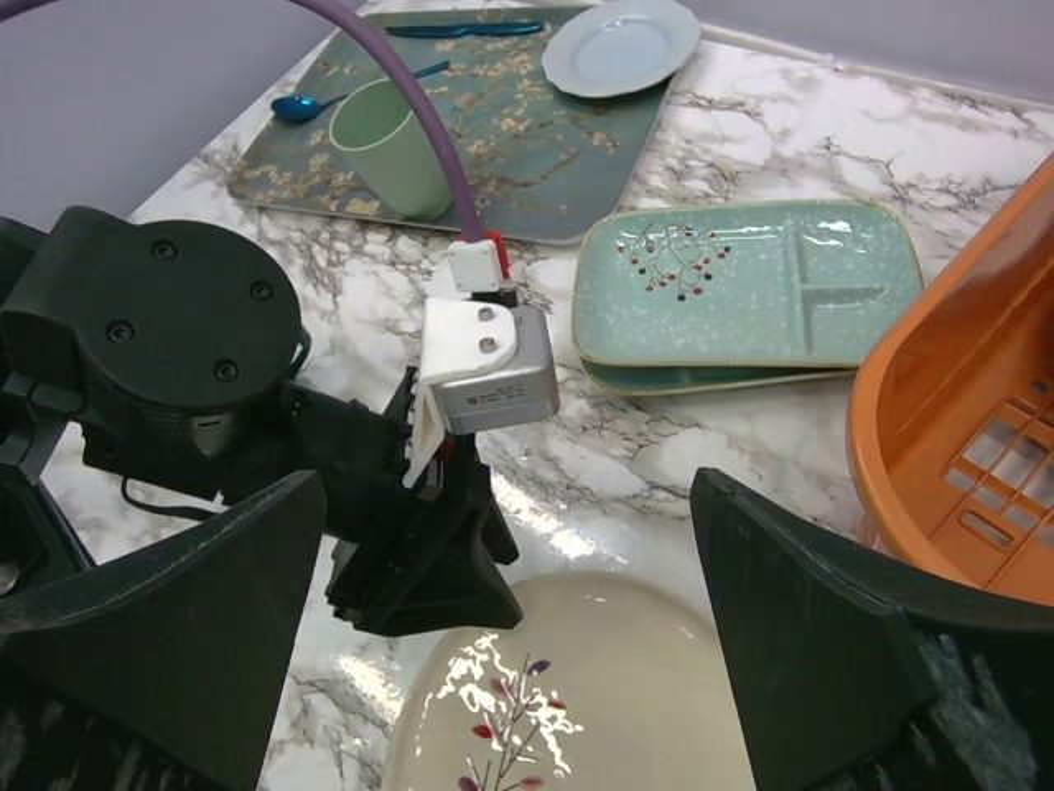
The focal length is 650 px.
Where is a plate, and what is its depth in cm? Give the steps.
Location: (620, 48)
Endpoints: (543, 61), (700, 32)
Apparent size = sqrt((700 - 543)**2 + (61 - 32)**2) = 160 px
Physical size ~ 14.9 cm
Distance = focal length * physical size / apparent size = 650 * 14.9 / 160 = 60.5 cm
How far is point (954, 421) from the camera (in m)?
0.365
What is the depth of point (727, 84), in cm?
58.1
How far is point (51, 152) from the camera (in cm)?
71.3
